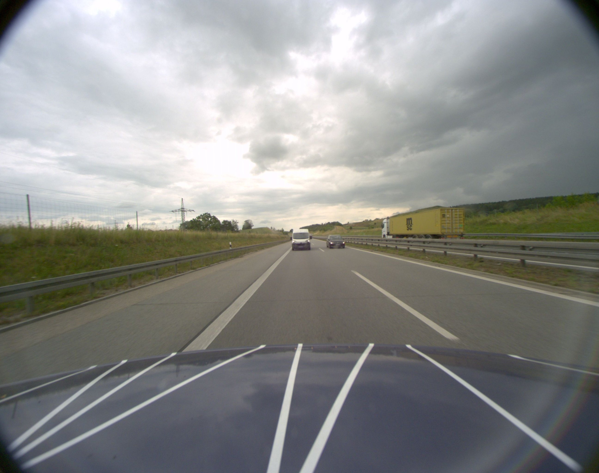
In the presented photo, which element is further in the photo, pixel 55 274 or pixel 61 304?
pixel 55 274

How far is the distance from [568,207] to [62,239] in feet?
130

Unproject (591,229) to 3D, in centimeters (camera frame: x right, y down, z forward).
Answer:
(2485, -81, 1796)

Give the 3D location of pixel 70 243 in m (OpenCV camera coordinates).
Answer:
(-9.13, 0.17, 8.36)

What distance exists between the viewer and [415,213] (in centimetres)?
2583

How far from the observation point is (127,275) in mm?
7136

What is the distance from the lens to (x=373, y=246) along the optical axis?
22.7 metres

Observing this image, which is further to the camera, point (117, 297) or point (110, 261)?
point (110, 261)

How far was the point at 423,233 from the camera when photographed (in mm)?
24244

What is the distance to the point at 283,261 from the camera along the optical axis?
1434 centimetres

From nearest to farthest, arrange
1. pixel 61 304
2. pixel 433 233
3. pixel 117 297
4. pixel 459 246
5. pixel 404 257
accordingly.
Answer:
pixel 61 304, pixel 117 297, pixel 459 246, pixel 404 257, pixel 433 233

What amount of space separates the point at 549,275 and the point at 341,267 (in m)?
7.00

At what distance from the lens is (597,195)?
25466mm

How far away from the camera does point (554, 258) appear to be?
6.18 m

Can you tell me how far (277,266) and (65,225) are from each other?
33.0 feet

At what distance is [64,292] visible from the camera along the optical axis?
519cm

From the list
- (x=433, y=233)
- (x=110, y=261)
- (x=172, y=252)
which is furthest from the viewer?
(x=433, y=233)

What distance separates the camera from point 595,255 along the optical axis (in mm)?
5769

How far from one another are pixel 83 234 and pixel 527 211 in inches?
1599

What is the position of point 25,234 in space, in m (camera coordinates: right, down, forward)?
(-9.97, -0.14, 7.62)

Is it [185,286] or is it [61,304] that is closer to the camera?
[61,304]

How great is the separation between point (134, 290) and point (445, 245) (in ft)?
48.3

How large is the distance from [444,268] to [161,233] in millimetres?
17085
